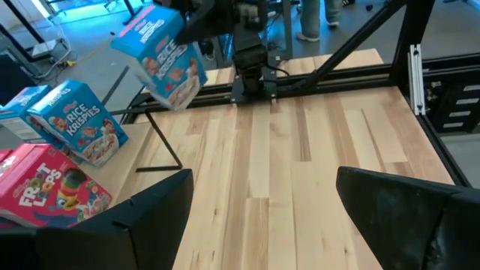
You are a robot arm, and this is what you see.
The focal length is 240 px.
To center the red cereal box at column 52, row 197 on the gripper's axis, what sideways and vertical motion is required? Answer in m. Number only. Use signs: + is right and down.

(-0.224, 0.101)

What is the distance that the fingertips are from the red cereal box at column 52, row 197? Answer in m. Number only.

0.280

